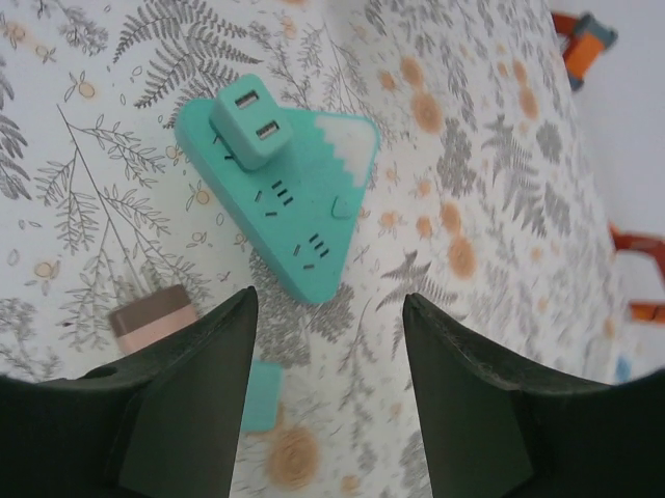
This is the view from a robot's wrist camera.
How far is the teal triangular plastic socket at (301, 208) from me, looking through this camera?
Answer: ~10.5 in.
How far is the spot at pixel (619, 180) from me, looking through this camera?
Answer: ~23.2 in.
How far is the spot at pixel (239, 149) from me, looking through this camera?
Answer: ~8.8 in.
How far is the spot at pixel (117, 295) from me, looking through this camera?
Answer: ~9.2 in.
